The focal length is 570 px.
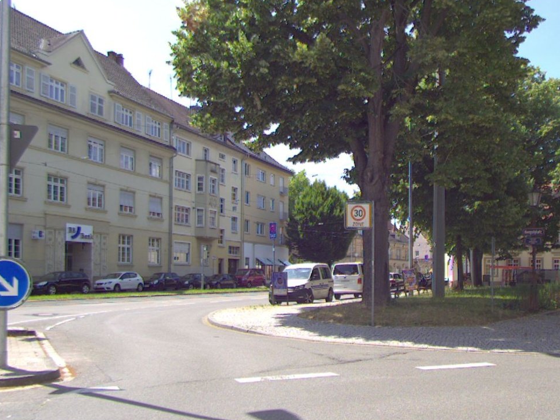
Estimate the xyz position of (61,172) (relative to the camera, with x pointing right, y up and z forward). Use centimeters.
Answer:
(-1543, 252, 4156)

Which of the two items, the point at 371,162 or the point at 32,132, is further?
the point at 32,132

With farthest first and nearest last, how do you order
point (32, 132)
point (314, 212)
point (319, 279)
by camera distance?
1. point (314, 212)
2. point (32, 132)
3. point (319, 279)

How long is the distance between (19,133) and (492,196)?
1181 inches

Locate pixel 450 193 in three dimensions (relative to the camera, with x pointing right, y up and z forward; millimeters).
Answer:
(7687, 717, 25694)

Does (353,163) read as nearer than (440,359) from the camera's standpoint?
No

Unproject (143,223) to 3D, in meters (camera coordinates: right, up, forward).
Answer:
(-11.56, -1.12, 49.27)

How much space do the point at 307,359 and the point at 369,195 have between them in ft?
26.6

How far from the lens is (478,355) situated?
30.4 feet

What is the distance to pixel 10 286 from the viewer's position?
7.56m

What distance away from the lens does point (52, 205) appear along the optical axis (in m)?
40.1

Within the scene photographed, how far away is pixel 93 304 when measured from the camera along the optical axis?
1906 centimetres

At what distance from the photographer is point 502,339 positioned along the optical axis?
37.7 ft

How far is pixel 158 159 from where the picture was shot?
51.8 metres

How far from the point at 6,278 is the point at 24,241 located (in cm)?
3327

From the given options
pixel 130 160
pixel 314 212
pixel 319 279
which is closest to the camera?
pixel 319 279

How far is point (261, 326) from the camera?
44.0 ft

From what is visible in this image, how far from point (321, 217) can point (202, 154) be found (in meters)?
16.3

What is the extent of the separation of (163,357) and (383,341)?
14.9 feet

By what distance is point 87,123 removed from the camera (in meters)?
43.8

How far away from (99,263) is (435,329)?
118 ft

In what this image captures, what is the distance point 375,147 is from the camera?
1621 centimetres

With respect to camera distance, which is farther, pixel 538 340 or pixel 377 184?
pixel 377 184
